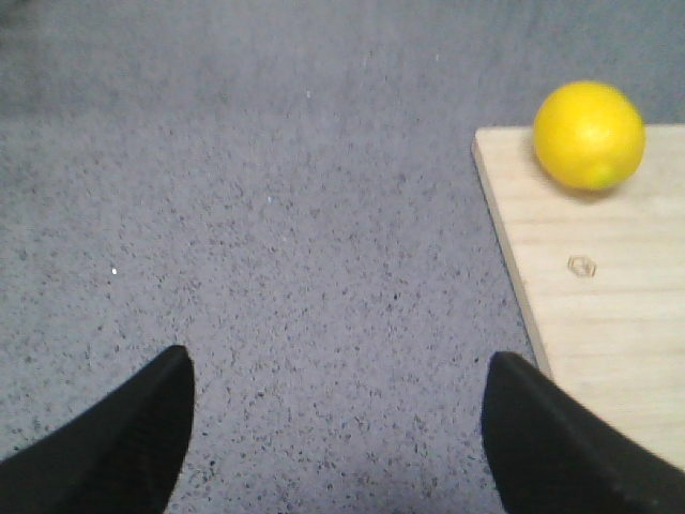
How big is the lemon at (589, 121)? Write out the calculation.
True size ≈ 7.3 cm
Endpoints: (589, 81), (589, 189)
Size in pixels = 189 − 81 = 108 px
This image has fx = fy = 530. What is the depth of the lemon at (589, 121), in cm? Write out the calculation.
Depth = focal length × true size / size in pixels = 530 × 7.3 / 108 = 35.8 cm
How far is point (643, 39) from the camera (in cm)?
54.0
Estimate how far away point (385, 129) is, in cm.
44.4
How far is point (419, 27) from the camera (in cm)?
55.2
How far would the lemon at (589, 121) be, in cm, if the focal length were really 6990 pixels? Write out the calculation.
Depth = focal length × true size / size in pixels = 6990 × 7.3 / 108 = 472.5 cm
